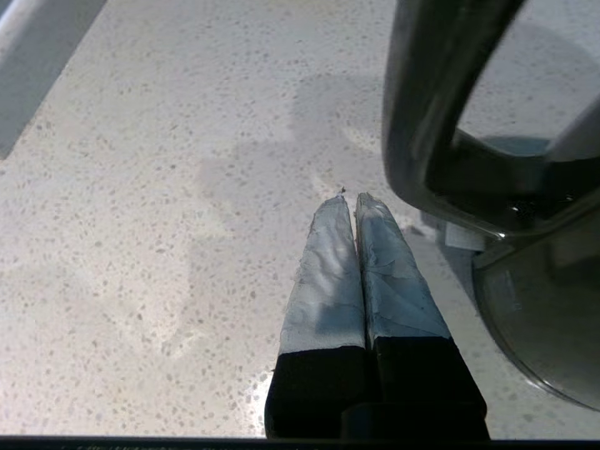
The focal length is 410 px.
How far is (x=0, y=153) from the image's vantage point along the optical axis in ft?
0.97

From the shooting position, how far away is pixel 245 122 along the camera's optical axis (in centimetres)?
28.1

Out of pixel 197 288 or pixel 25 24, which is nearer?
pixel 197 288

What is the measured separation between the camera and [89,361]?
0.25 meters

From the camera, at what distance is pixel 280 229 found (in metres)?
0.26

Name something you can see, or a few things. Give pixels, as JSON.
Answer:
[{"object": "loop handle", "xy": [415, 124]}]

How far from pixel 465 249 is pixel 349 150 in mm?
96

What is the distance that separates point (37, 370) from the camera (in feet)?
0.83

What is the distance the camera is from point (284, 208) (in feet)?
0.85

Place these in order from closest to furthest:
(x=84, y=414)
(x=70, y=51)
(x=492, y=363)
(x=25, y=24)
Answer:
(x=492, y=363)
(x=84, y=414)
(x=25, y=24)
(x=70, y=51)

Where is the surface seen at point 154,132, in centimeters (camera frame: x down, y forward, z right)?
(-6.5, 28.8, -10.3)

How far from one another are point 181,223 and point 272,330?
0.303ft

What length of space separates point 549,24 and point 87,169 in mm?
335

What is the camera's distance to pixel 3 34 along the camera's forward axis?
0.28m

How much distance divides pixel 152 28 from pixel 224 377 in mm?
263

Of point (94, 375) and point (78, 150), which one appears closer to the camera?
point (94, 375)

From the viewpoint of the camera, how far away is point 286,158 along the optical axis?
0.882ft

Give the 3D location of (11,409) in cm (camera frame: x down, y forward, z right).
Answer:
(11.2, 24.7, -17.5)
